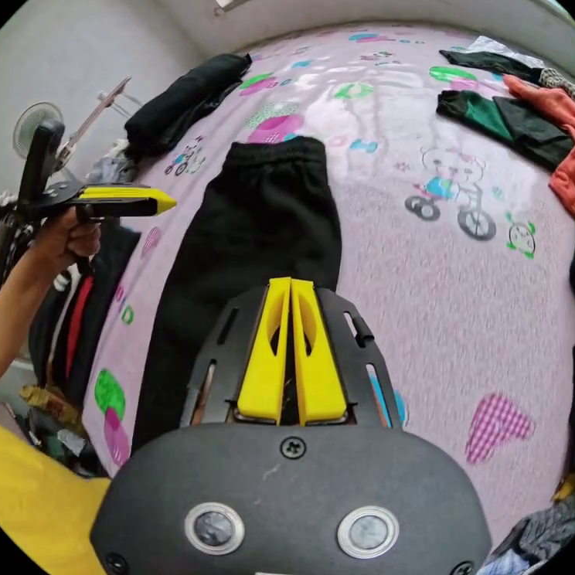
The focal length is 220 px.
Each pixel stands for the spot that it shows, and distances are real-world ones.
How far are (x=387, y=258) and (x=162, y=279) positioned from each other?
0.40m

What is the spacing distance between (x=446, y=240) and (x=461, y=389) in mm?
178

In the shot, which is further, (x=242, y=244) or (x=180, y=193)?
(x=180, y=193)

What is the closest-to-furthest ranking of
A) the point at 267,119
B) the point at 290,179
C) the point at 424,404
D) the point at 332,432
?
the point at 332,432 → the point at 424,404 → the point at 290,179 → the point at 267,119

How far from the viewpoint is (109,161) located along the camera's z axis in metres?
0.69

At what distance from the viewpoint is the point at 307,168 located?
0.865 ft

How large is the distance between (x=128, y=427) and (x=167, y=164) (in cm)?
76.3

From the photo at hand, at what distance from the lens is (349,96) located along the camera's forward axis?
0.37 metres

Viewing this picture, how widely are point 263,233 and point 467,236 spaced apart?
10.88 inches

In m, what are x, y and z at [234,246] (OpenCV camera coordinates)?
(-0.078, -0.059, 0.309)

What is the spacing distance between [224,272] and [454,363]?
0.32 metres

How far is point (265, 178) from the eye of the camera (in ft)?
0.94

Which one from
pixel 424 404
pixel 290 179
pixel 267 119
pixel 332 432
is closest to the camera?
pixel 332 432

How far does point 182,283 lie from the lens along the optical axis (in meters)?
0.33

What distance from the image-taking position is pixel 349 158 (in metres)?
0.32

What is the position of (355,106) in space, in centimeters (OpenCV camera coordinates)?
(14.8, -39.2, 35.5)

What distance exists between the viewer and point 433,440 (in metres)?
0.17

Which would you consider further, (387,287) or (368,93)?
(368,93)

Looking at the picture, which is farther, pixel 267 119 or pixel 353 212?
pixel 267 119

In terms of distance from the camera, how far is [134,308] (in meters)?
0.39

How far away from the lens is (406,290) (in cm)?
23.0

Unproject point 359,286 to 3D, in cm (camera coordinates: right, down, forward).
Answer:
(8.8, -0.1, 25.4)

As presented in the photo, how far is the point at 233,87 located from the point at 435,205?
0.89 metres
